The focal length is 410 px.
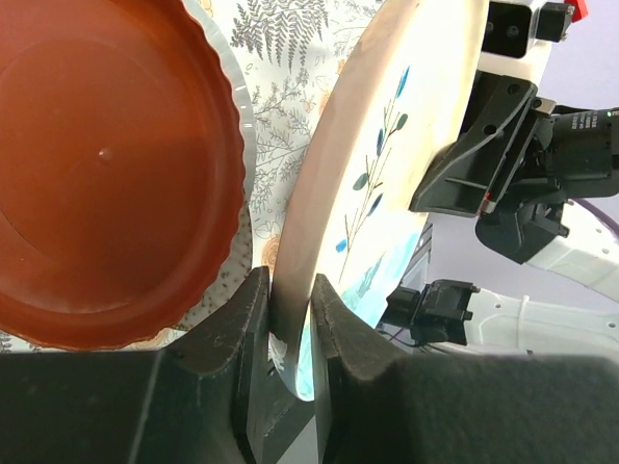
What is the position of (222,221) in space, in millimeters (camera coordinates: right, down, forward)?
(-55, -7, 253)

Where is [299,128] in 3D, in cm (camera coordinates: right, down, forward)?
(-1.0, -10.2, 40.3)

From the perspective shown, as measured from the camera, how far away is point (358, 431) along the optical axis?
5.3cm

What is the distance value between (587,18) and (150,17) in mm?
697

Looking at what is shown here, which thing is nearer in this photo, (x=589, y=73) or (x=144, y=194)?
(x=144, y=194)

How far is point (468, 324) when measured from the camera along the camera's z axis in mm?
547

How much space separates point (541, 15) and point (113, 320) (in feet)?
1.076

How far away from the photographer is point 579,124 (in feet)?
1.061

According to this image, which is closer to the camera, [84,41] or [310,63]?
[84,41]

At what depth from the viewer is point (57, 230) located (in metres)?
0.175

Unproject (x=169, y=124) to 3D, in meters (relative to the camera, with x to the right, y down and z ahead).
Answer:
(-0.077, -0.059, 0.220)

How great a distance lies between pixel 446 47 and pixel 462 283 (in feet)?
1.456

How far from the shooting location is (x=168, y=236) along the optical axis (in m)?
0.228

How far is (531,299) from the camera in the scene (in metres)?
0.821

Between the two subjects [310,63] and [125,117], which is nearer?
[125,117]

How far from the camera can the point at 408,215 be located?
0.265 meters

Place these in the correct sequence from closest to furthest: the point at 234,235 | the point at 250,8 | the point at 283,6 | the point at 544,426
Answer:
the point at 544,426 → the point at 234,235 → the point at 250,8 → the point at 283,6

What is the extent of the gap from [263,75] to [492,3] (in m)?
0.178

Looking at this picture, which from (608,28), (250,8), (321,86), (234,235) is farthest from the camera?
(608,28)

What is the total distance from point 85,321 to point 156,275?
1.77 inches

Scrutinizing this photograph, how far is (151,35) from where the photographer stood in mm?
205

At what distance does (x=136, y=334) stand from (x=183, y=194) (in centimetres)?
8.2

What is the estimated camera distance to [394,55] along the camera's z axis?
4.64 inches
